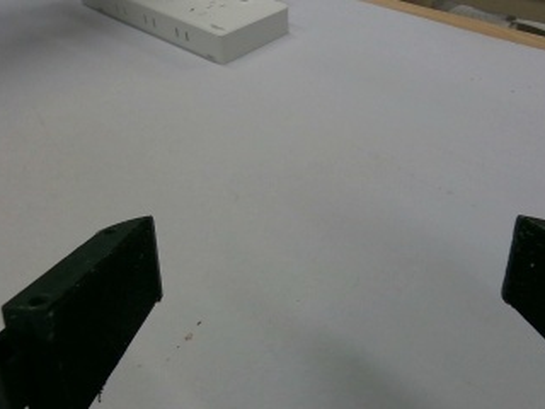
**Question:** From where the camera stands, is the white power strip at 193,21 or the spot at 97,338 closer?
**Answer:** The spot at 97,338.

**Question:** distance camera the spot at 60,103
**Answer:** 10.6in.

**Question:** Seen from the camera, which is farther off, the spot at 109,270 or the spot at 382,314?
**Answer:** The spot at 382,314.

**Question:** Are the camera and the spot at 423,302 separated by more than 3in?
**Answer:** Yes.

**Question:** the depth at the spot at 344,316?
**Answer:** 6.0in.

